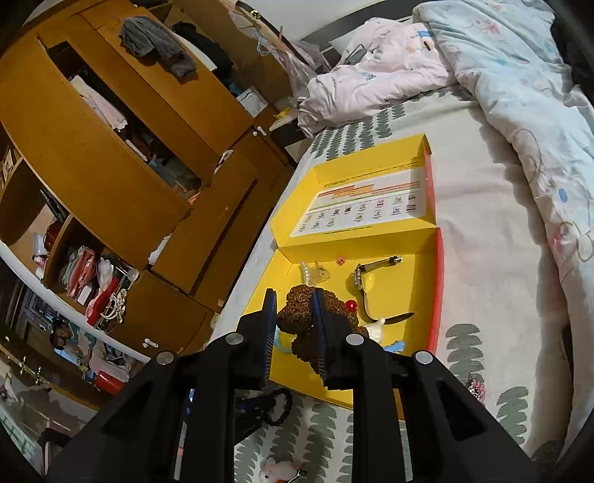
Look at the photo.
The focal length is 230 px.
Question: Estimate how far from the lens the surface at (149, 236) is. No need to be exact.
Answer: 916 mm

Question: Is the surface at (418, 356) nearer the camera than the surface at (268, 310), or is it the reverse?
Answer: the surface at (418, 356)

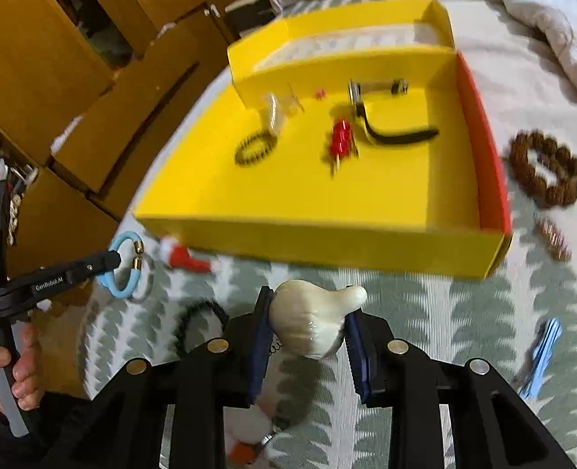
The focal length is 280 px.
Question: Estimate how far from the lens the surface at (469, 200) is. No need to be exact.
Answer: 183 mm

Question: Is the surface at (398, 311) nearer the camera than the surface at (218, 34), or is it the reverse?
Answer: the surface at (398, 311)

